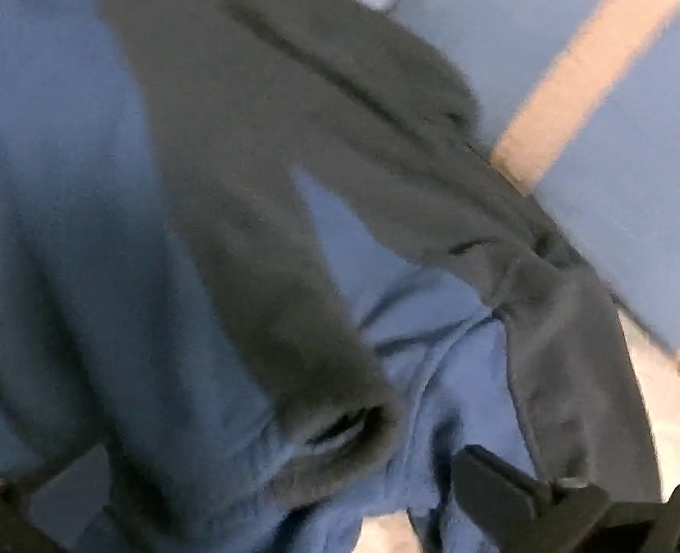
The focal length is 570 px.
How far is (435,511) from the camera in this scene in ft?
0.841

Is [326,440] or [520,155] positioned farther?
[520,155]

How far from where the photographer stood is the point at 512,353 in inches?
12.19

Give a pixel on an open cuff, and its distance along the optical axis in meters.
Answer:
[326,422], 0.235 meters

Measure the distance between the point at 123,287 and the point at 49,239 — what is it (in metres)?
0.052

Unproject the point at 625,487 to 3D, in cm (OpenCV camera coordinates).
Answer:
(18.2, 12.7, 30.7)

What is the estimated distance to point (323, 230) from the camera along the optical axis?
1.092 ft

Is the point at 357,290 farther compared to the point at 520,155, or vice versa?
the point at 520,155

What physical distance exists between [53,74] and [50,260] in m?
0.148

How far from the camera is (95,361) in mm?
242

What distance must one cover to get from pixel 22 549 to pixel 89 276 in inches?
8.76

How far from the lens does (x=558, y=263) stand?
37.3 cm

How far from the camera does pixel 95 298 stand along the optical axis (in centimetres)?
25.9

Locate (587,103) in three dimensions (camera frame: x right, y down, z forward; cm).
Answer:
(18.7, -13.0, 38.6)

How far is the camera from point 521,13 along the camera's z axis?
15.58 inches

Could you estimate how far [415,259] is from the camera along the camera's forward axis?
1.116 feet

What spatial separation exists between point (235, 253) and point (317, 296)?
0.049 meters

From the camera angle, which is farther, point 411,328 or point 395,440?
point 411,328
